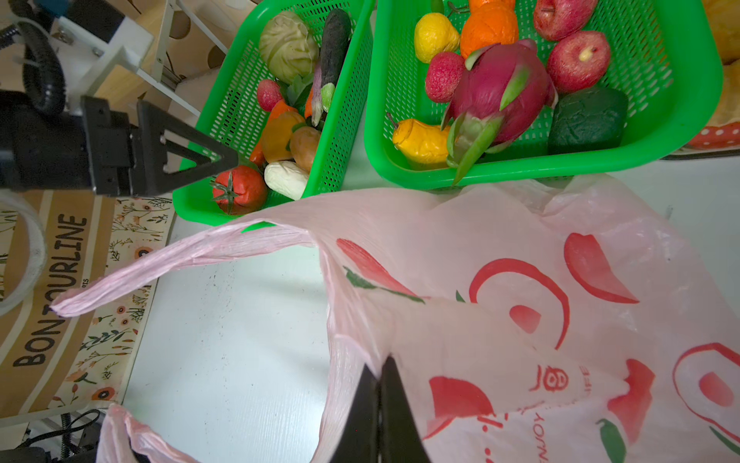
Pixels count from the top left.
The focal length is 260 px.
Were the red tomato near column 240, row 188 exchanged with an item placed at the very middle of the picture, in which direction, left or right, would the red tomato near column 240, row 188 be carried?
Right
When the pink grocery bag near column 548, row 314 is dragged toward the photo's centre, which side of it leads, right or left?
Left
